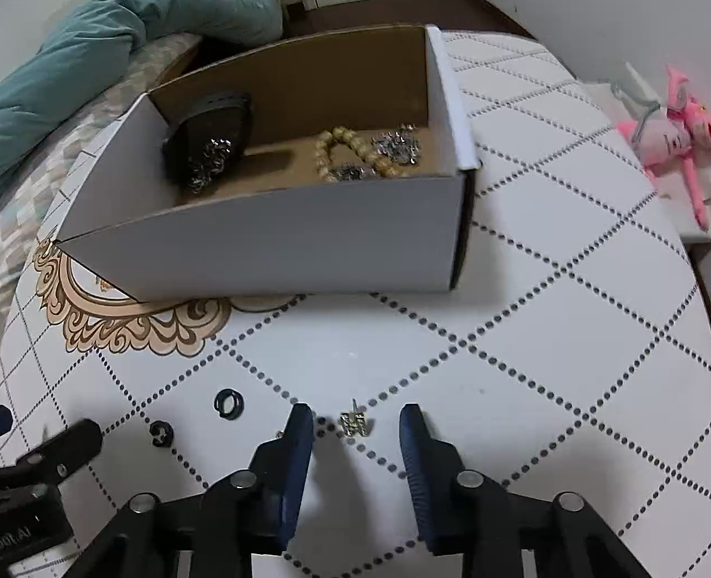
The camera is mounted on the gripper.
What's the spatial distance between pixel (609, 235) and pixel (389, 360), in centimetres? 13.5cm
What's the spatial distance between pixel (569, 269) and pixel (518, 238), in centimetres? 2.9cm
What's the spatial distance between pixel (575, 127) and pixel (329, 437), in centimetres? 24.4cm
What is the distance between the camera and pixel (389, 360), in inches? 5.4in
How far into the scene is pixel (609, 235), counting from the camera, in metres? 0.144m
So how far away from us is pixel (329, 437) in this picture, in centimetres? 12.6cm
